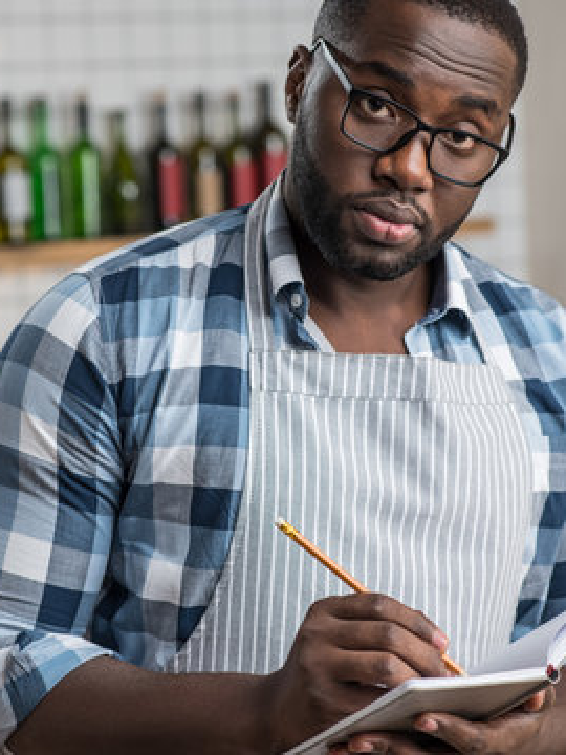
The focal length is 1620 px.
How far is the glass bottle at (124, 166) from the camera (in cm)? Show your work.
Edges: (119, 110), (126, 235)
Real size ≈ 29.6 cm
Apparent size = √((126 - 119)² + (235 - 110)²) = 125 px
Distance = focal length · real size / apparent size = 1620 · 29.6 / 125 = 383.6 cm
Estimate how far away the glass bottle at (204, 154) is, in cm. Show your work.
Edges: (199, 92), (208, 216)
Real size ≈ 29.5 cm
Apparent size = √((208 - 199)² + (216 - 92)²) = 124 px
Distance = focal length · real size / apparent size = 1620 · 29.5 / 124 = 385.4 cm
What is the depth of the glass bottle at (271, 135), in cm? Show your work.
Edges: (259, 83), (275, 179)
Real size ≈ 23.4 cm
Apparent size = √((275 - 259)² + (179 - 83)²) = 97 px
Distance = focal length · real size / apparent size = 1620 · 23.4 / 97 = 390.8 cm
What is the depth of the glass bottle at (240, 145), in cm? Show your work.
Edges: (236, 94), (241, 206)
Real size ≈ 26.8 cm
Apparent size = √((241 - 236)² + (206 - 94)²) = 112 px
Distance = focal length · real size / apparent size = 1620 · 26.8 / 112 = 387.6 cm
